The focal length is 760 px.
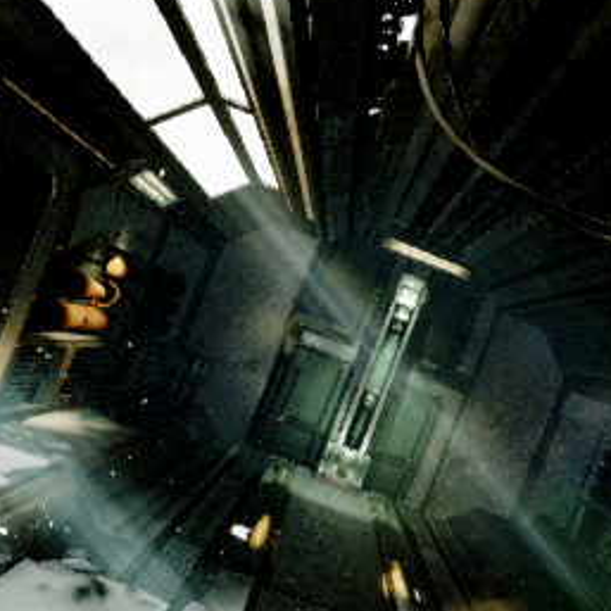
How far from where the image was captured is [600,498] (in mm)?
12936

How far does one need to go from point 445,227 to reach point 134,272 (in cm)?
476

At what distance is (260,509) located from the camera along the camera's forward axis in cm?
971

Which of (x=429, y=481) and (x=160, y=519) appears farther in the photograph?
(x=429, y=481)

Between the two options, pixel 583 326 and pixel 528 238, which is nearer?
pixel 528 238

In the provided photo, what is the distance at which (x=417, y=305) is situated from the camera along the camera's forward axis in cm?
1371

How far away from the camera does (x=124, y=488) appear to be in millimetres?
8270

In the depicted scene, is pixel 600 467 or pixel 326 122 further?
pixel 600 467

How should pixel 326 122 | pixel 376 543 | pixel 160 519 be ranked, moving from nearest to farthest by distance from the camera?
pixel 326 122, pixel 160 519, pixel 376 543

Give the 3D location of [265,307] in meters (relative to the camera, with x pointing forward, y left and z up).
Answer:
(14.31, 0.66, -0.09)

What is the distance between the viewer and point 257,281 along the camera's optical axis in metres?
14.3

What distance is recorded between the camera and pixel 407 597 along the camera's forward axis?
8067 millimetres

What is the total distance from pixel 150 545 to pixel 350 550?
3202mm

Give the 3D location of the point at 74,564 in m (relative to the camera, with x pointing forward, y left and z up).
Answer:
(5.92, 1.70, -1.98)

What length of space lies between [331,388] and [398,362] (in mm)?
1406

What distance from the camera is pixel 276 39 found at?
5.15 m

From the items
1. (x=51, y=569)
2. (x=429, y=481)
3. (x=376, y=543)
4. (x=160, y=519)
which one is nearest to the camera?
(x=51, y=569)

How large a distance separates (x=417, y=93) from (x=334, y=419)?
8463mm

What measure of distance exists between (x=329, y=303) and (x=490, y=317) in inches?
121

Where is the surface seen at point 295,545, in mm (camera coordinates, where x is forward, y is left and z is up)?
(8794, 76, -2822)

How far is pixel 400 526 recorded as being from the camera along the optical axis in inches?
483

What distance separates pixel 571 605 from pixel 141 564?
5.22m

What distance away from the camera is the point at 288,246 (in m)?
14.4
